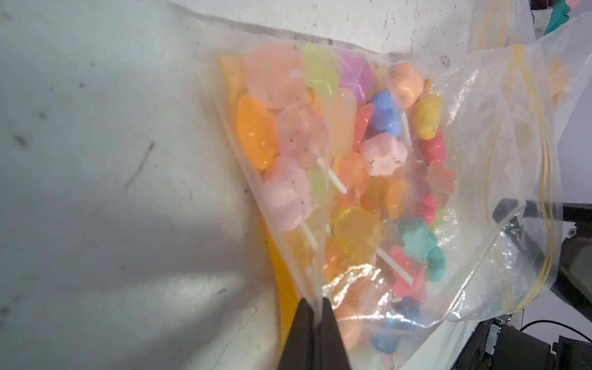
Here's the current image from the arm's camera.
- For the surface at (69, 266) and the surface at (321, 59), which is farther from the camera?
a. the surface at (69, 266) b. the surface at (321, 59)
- b.
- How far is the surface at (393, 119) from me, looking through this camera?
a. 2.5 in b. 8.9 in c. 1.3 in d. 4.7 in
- d.
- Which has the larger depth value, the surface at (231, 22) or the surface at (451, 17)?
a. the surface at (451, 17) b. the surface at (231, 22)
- a.
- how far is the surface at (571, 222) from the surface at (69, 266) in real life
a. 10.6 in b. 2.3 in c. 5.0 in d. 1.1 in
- a.
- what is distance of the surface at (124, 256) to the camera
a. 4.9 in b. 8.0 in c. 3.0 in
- c.
